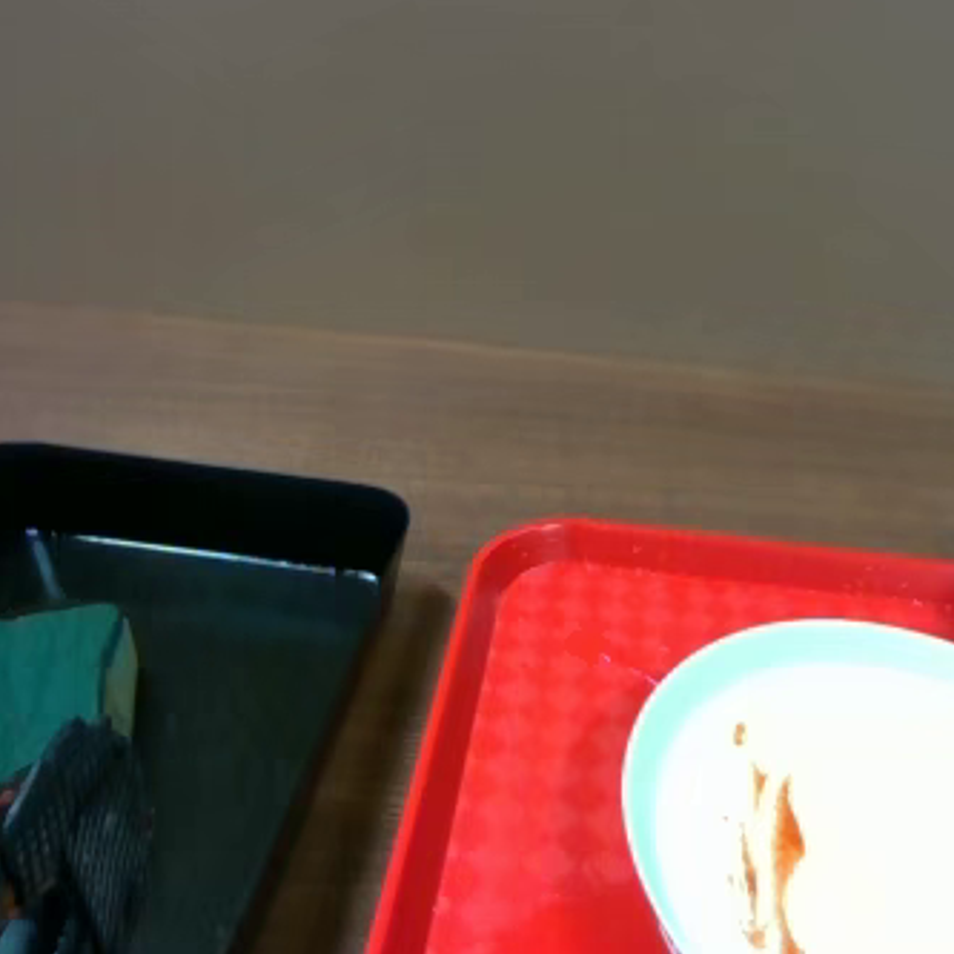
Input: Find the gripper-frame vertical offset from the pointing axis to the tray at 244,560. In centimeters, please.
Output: 13.6 centimeters down.
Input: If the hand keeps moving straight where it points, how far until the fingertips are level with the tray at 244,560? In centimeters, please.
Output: 25.4 centimeters.
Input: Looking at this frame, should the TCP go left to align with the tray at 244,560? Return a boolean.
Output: True
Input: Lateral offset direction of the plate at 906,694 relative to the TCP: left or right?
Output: Right.
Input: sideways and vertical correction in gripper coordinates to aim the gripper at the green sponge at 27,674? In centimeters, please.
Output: 17.8 centimeters to the left; 11.2 centimeters down.
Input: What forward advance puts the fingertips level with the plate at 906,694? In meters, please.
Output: 0.202 meters.
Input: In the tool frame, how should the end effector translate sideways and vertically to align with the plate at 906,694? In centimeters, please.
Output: 11.0 centimeters to the right; 16.3 centimeters down.
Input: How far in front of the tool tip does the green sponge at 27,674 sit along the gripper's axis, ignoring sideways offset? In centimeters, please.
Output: 15.1 centimeters.
